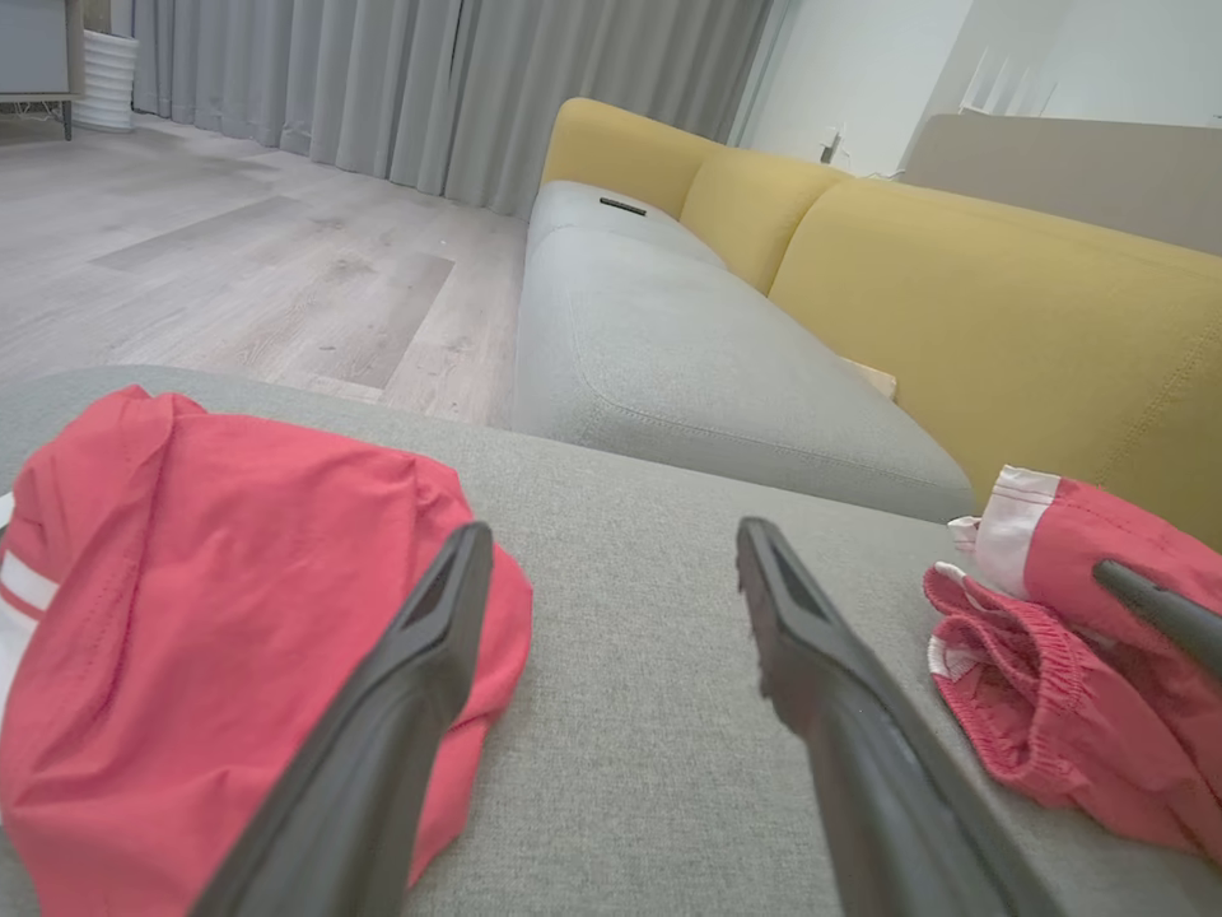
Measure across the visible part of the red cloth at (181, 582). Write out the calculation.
Actual size ≈ 14.0 cm
Edge pixels: (4, 826), (295, 427)
Size in the image = √((295 − 4)² + (826 − 427)²) = 494 px
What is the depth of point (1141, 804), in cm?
25.5
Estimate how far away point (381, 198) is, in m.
2.932
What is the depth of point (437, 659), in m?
0.078
